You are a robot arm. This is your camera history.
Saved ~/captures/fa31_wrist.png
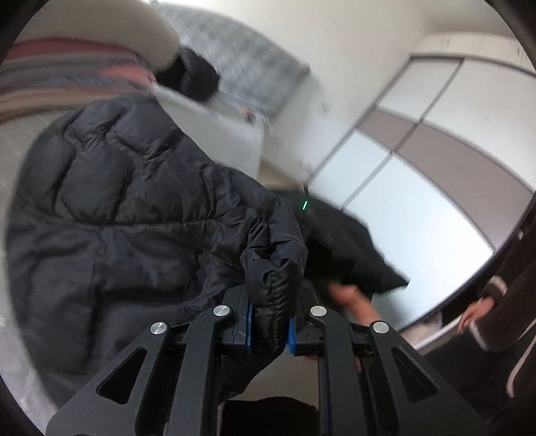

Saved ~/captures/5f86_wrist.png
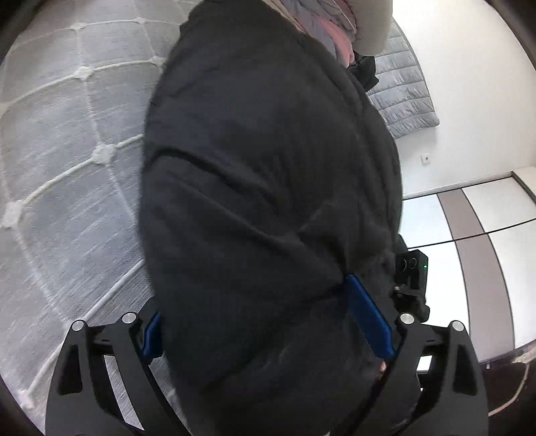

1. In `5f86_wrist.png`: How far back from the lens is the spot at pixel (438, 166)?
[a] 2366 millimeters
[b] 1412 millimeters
[b] 1412 millimeters
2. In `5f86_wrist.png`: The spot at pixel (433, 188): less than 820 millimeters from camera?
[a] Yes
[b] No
[b] No
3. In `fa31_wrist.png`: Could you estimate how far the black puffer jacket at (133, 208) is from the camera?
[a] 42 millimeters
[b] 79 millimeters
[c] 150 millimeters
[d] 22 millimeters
[c] 150 millimeters
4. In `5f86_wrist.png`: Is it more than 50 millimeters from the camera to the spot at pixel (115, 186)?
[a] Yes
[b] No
[a] Yes
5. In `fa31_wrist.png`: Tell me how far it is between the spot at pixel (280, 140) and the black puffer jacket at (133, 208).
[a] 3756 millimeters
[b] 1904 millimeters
[b] 1904 millimeters
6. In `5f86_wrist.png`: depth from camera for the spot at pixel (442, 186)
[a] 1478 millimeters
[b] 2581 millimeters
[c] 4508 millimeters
[a] 1478 millimeters
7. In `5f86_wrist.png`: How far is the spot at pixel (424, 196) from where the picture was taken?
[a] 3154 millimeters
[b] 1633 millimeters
[b] 1633 millimeters
